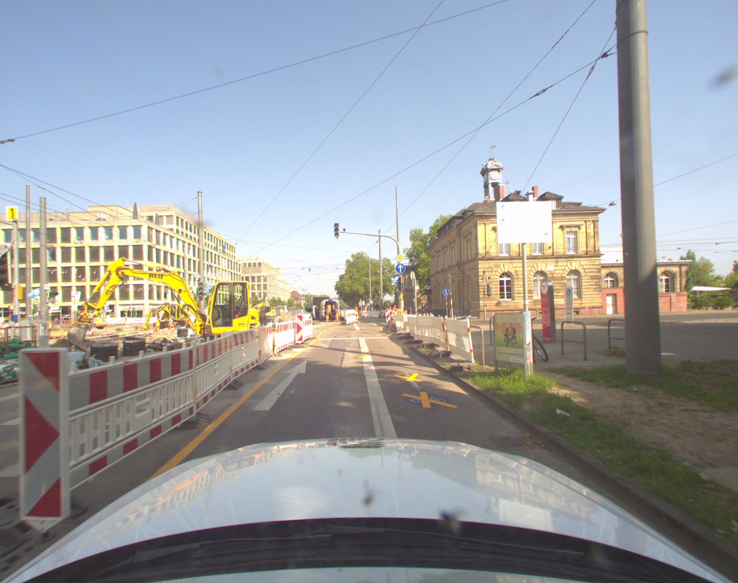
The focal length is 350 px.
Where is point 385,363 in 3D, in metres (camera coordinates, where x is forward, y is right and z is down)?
(9.09, 0.40, 1.87)

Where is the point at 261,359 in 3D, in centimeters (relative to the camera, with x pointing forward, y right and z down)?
(893, -283, 177)

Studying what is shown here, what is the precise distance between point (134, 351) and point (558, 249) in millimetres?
36351

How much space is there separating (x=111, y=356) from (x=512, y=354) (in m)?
11.1

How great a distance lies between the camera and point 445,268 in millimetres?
46107

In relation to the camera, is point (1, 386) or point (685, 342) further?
point (685, 342)

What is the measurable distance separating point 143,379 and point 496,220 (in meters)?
5.91

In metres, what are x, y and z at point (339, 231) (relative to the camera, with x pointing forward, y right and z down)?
(20.78, -1.83, -3.47)

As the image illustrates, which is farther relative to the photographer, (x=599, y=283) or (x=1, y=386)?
(x=599, y=283)

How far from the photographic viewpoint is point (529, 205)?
667cm

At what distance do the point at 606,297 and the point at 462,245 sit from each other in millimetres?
14767

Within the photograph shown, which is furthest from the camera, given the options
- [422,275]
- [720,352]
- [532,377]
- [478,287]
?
[422,275]

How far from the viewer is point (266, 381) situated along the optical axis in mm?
7019

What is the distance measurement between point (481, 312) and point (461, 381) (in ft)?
96.6

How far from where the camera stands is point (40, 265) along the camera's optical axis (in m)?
62.9

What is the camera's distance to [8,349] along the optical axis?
28.1 ft

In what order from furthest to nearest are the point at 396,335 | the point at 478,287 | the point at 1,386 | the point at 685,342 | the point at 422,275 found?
the point at 422,275, the point at 478,287, the point at 396,335, the point at 685,342, the point at 1,386

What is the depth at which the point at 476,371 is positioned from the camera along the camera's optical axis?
6.99 meters

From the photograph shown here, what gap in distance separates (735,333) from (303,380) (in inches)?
603

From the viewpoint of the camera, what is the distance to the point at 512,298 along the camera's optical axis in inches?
1390

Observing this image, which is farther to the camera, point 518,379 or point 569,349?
point 569,349

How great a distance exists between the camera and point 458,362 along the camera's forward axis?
788 centimetres

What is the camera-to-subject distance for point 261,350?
9.06m
